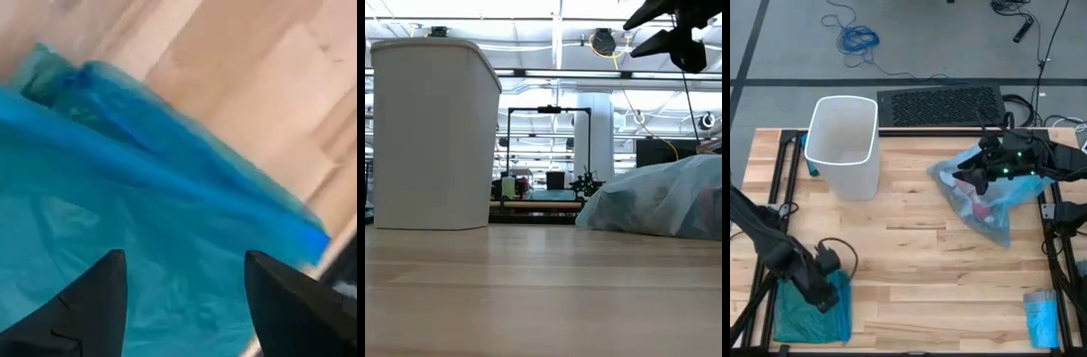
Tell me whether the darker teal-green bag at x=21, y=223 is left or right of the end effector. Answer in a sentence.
Pretty sure it's left.
